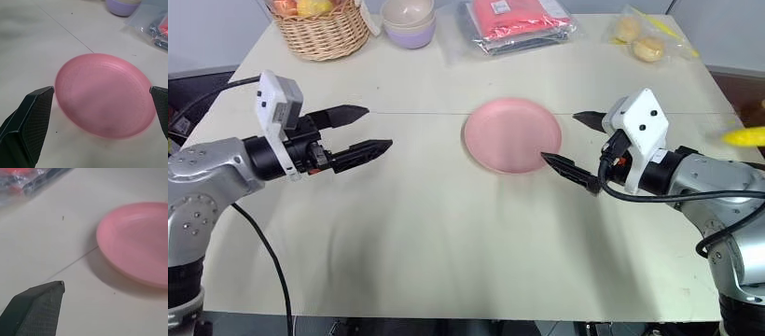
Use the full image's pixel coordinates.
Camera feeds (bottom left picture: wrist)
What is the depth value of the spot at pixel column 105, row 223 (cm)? The camera is 37.6 centimeters from the spot at pixel column 105, row 223.
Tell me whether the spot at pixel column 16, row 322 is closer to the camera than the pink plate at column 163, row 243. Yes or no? Yes.
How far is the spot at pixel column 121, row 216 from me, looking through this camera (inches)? 15.7 inches from the camera.
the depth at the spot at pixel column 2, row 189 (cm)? Estimated at 47.8 centimeters.
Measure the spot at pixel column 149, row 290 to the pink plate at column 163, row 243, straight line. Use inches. 3.8 inches
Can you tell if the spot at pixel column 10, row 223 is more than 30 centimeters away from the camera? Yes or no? Yes.
